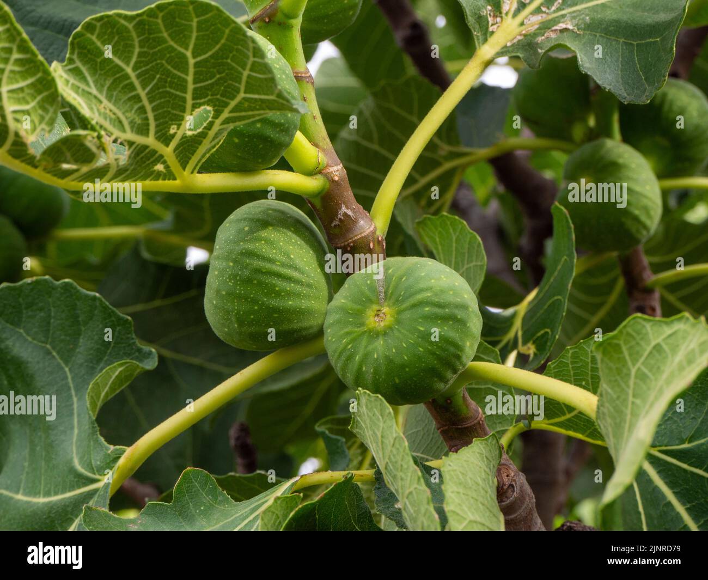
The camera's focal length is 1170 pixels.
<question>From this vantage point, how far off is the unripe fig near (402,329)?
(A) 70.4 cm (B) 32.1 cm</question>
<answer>(B) 32.1 cm</answer>
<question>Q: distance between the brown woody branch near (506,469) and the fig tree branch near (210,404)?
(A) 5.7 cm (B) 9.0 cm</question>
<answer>(B) 9.0 cm</answer>
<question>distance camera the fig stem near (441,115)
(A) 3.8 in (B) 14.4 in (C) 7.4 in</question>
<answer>(B) 14.4 in</answer>
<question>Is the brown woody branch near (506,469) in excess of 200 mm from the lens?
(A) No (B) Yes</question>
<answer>(B) Yes</answer>
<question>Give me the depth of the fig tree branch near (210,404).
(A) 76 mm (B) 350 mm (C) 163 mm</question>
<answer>(B) 350 mm</answer>
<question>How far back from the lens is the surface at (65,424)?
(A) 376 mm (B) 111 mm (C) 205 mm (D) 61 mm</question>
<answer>(A) 376 mm</answer>
